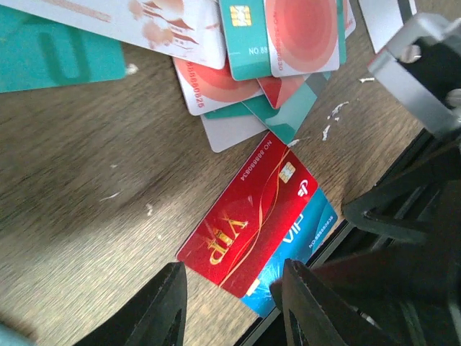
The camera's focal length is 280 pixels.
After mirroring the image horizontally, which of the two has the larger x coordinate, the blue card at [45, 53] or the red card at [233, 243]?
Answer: The blue card.
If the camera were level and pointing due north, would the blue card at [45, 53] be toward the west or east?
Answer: West.
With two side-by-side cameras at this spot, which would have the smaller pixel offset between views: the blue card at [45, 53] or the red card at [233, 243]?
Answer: The red card.
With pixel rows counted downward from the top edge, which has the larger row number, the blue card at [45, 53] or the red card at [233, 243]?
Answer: The red card.
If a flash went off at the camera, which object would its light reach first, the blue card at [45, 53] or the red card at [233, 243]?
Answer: The blue card.
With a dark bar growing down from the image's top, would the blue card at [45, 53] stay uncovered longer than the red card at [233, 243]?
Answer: No.
